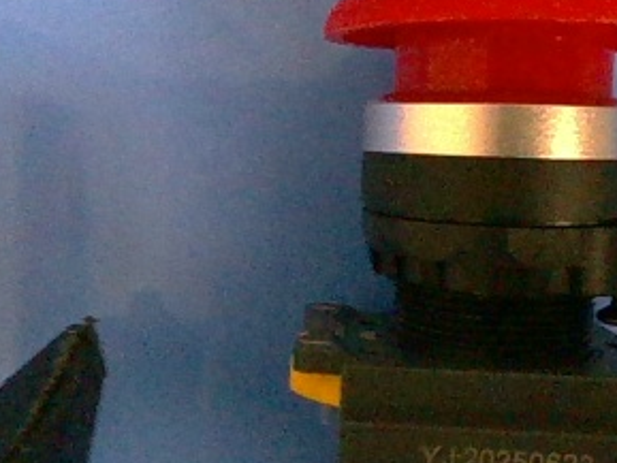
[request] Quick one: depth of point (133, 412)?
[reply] 11.9 centimeters
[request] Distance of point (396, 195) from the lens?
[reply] 8.9 centimeters
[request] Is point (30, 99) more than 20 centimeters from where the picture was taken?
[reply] nope
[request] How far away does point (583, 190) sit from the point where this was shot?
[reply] 8.4 centimeters
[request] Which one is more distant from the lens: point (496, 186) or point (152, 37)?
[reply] point (152, 37)
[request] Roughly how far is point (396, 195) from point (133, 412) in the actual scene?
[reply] 5.3 centimeters
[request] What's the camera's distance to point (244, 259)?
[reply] 11.7 centimeters
